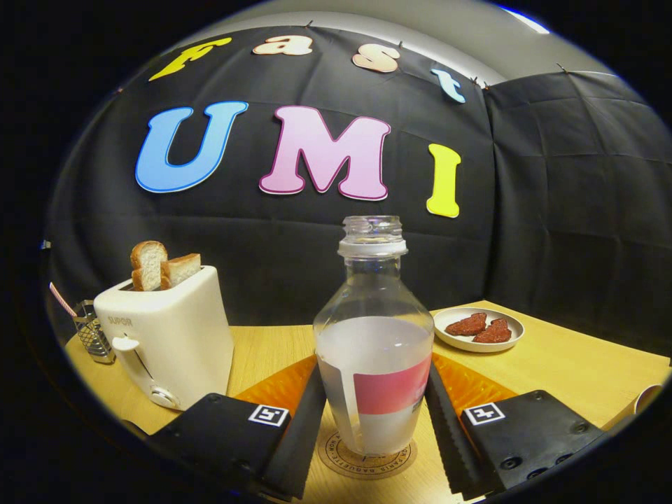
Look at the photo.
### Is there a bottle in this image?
Yes.

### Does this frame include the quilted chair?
No.

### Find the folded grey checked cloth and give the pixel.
This photo doesn't show any folded grey checked cloth.

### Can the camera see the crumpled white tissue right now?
No.

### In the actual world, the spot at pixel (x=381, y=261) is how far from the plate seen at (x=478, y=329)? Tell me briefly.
About 0.40 metres apart.

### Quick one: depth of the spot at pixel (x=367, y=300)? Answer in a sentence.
It's roughly 0.10 metres from the lens.

